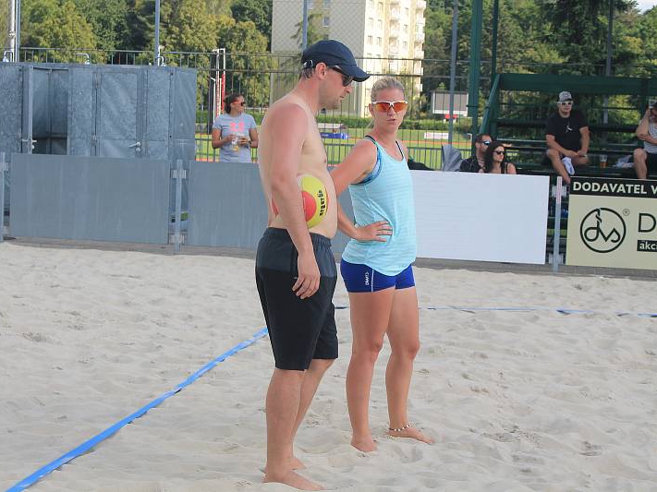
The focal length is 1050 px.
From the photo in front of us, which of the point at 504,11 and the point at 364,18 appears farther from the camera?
the point at 504,11

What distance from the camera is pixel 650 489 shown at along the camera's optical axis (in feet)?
15.4

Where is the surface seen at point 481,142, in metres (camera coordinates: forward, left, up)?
(13.23, -1.93, 1.30)

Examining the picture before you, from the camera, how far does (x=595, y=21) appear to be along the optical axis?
26.4 metres

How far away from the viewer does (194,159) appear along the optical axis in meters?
17.1

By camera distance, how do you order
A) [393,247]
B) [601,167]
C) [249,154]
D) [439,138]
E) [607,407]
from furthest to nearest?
[439,138] → [601,167] → [249,154] → [607,407] → [393,247]

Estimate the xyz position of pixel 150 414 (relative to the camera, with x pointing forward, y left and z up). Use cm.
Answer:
(566, 96, -91)

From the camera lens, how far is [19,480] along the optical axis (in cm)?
440

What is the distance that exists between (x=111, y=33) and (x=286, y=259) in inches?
2121

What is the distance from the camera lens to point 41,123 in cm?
1715

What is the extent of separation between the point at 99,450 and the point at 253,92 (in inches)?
596

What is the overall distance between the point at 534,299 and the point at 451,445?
520cm

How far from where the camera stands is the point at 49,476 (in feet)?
14.6

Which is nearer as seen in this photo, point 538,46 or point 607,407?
point 607,407

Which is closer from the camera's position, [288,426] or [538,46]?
[288,426]

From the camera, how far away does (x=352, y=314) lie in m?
4.95

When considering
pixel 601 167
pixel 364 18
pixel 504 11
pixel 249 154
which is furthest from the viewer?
pixel 504 11

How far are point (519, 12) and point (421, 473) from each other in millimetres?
47239

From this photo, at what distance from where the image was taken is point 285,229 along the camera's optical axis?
4.13 m

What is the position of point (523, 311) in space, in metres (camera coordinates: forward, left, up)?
(9.40, -1.74, -0.59)

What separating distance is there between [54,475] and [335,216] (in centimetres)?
164

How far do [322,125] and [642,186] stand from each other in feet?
30.9

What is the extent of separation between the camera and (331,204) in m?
4.28
